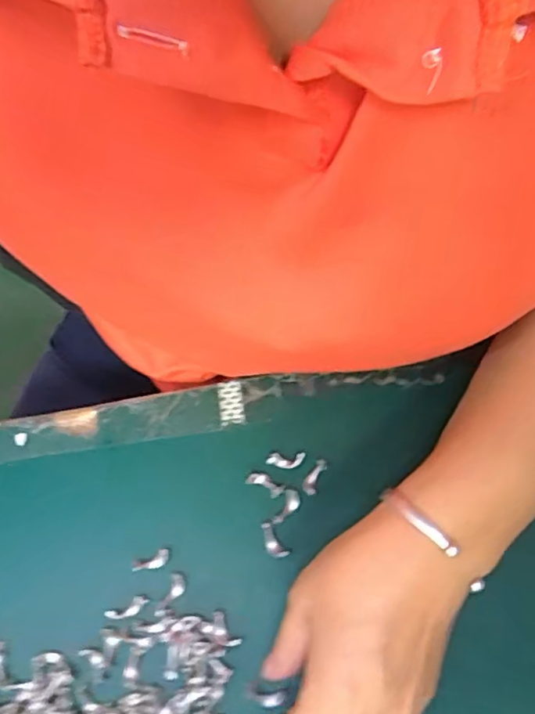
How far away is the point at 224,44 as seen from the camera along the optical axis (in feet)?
0.484

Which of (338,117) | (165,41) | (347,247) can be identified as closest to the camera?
(165,41)

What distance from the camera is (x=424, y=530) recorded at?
234mm

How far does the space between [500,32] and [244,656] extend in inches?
11.29

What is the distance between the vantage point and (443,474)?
243 millimetres

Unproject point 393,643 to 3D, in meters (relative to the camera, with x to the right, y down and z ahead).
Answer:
(0.051, 0.117, 0.223)

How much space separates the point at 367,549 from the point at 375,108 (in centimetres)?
17.3

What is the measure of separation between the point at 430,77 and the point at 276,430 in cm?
21.9

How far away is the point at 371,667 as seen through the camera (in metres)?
0.220

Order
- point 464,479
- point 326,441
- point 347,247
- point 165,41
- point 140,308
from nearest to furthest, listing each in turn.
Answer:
point 165,41 → point 347,247 → point 464,479 → point 140,308 → point 326,441

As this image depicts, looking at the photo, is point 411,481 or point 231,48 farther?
point 411,481

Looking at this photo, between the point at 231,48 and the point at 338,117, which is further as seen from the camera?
the point at 338,117

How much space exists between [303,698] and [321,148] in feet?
0.713

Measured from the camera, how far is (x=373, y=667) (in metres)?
0.220

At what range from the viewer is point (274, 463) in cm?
32.0

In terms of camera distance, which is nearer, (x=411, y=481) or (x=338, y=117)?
(x=338, y=117)

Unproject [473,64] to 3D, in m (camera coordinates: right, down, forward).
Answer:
(0.054, -0.076, 0.143)

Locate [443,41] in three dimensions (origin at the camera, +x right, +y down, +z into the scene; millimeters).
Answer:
(46, -83, 144)

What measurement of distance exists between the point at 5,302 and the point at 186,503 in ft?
3.084

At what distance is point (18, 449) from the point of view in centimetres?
32.9

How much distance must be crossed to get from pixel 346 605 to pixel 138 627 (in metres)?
0.123

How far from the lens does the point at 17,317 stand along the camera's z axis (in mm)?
1092

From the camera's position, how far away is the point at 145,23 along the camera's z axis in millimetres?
143
